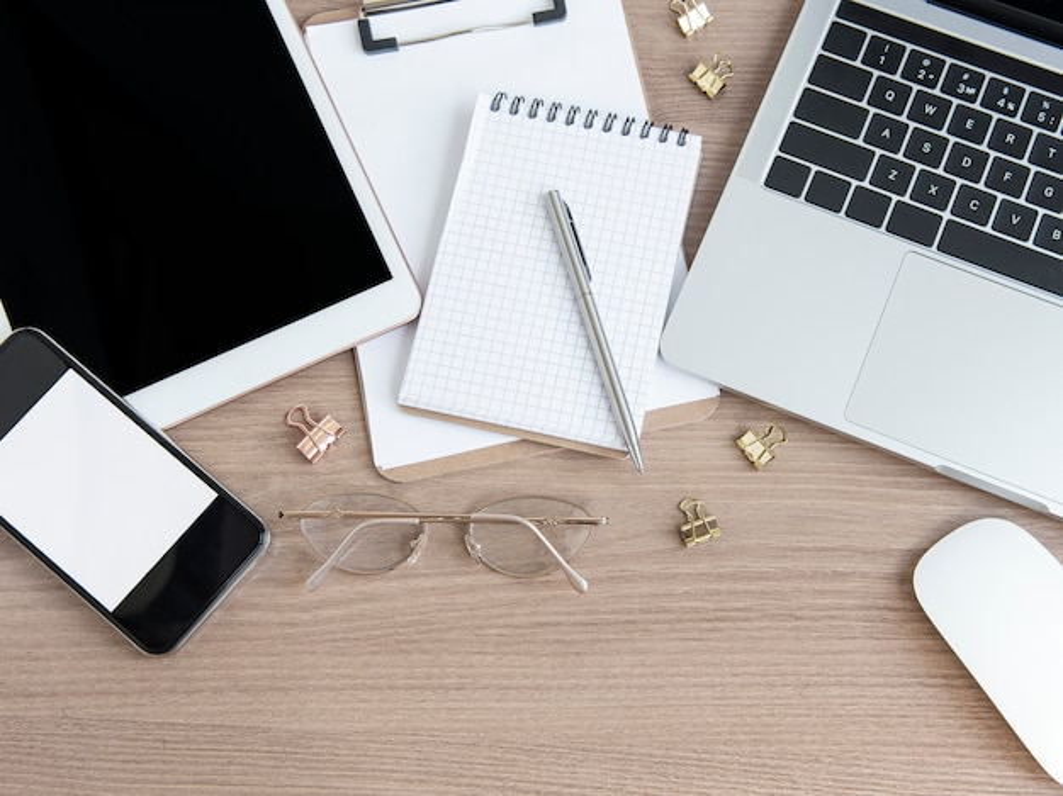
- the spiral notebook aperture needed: 101 mm
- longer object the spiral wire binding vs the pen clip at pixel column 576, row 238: The spiral wire binding
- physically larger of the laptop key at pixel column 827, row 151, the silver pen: The silver pen
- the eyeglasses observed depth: 669 mm
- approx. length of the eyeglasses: 139 mm
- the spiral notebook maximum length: 145 mm
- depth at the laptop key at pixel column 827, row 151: 666 mm
